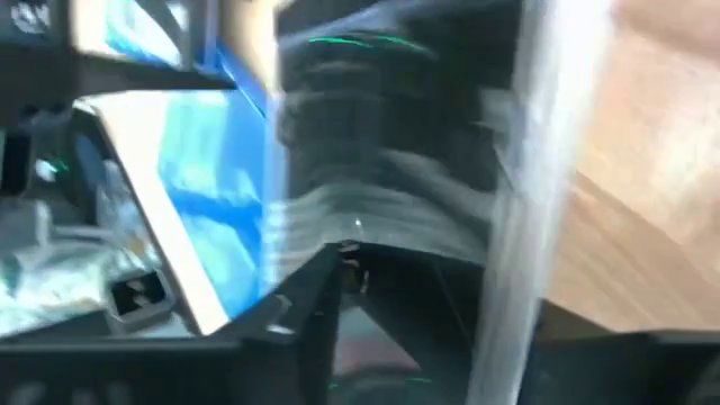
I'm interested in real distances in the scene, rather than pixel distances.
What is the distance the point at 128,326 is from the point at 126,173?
0.16 meters

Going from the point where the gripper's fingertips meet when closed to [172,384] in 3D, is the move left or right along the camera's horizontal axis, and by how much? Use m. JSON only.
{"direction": "left", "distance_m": 0.028}

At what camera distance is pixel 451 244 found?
0.11 metres

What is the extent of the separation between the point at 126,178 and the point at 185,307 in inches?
6.51

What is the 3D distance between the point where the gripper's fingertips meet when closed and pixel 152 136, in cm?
28.4

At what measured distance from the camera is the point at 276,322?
0.203 ft

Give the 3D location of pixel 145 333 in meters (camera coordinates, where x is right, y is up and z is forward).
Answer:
(-0.195, -0.119, 0.331)

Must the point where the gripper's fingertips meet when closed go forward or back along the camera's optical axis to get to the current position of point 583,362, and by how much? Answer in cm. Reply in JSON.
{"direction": "back", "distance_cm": 6.6}

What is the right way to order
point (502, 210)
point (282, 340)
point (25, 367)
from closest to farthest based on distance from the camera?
point (25, 367), point (282, 340), point (502, 210)

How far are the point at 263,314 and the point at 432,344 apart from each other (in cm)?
4.4

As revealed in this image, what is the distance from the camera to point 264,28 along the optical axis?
0.17m

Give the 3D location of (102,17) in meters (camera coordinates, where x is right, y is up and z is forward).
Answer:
(-0.246, 0.178, 0.347)

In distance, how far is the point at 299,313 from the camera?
0.07m

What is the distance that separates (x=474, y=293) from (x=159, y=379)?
0.06m

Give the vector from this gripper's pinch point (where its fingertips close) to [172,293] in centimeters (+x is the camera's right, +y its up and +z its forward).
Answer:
(-18.3, -6.5, 22.7)

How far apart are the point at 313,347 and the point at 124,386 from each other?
3.5 centimetres

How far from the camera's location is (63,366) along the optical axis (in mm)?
34

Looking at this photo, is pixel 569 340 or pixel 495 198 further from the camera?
pixel 495 198

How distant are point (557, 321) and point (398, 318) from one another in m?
0.04

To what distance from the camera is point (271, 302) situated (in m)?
0.07

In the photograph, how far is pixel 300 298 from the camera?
2.78 inches

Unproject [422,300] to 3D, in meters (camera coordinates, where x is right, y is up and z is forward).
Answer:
(0.016, -0.025, 0.092)

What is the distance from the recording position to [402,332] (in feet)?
0.30

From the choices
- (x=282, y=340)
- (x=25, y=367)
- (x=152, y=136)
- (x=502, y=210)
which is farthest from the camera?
(x=152, y=136)

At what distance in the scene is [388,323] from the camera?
0.09m

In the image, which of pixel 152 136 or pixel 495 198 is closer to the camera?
pixel 495 198

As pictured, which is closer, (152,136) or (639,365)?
(639,365)
